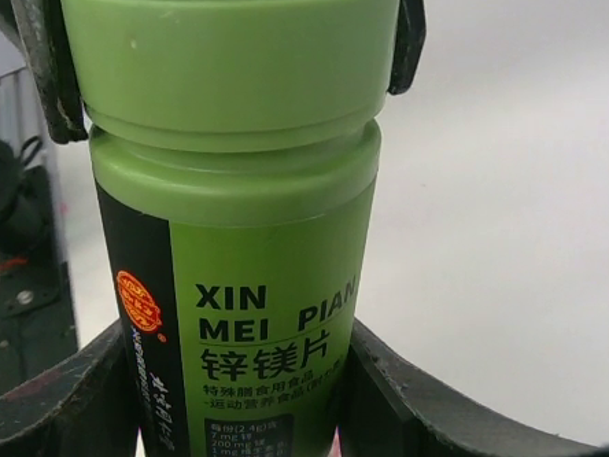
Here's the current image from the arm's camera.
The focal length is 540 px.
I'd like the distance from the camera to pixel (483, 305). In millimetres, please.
487 millimetres.
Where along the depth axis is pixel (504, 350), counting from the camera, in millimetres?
464 millimetres.
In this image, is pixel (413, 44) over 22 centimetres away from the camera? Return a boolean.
False
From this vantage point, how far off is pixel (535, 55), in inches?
24.8 inches.
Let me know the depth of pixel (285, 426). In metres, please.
0.105 metres.
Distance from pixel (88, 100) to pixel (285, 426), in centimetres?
7.0 centimetres.
